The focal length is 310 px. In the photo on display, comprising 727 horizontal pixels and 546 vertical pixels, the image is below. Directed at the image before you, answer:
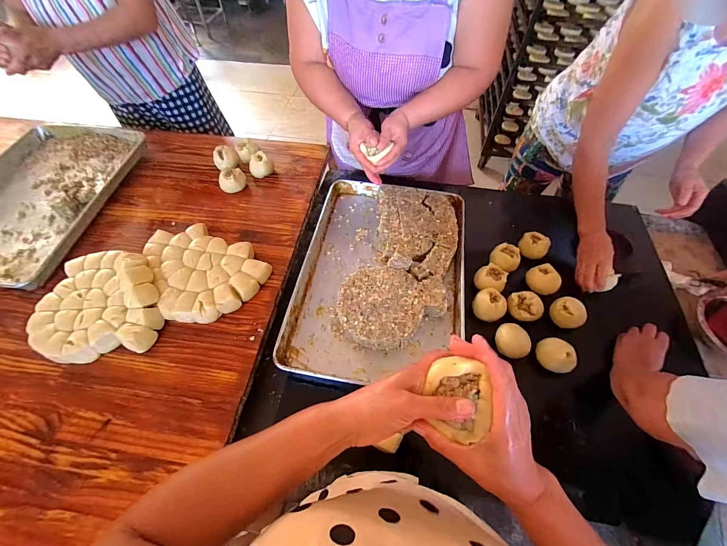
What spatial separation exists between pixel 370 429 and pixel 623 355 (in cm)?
69.3

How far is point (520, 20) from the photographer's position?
175.9 cm

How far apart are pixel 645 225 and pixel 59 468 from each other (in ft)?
4.974

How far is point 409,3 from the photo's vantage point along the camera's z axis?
628 mm

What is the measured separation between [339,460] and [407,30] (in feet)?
2.896

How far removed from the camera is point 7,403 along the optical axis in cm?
60.9

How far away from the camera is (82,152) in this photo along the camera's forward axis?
1.046 m

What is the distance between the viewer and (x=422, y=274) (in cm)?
77.0

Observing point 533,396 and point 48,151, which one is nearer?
point 533,396

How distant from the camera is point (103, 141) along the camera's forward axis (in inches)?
41.29

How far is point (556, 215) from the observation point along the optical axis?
1125 millimetres

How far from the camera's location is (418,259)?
0.795m

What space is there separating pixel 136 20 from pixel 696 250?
5.808 feet

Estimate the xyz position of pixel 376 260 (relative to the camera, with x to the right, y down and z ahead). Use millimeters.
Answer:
(37, -34, 850)

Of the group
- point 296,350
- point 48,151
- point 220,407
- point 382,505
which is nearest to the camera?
point 382,505

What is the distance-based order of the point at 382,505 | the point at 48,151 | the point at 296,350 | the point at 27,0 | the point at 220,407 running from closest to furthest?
the point at 382,505 < the point at 220,407 < the point at 296,350 < the point at 27,0 < the point at 48,151

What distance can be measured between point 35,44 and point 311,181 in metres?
0.767

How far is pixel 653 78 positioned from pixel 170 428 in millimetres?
1192

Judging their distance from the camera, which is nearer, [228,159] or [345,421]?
[345,421]

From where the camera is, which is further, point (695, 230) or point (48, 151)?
point (48, 151)

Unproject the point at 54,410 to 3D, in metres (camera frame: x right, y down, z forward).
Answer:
(-0.611, 0.273, 0.612)

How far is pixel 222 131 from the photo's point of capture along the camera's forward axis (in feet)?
4.364

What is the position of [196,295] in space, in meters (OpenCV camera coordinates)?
(-0.383, 0.051, 0.709)
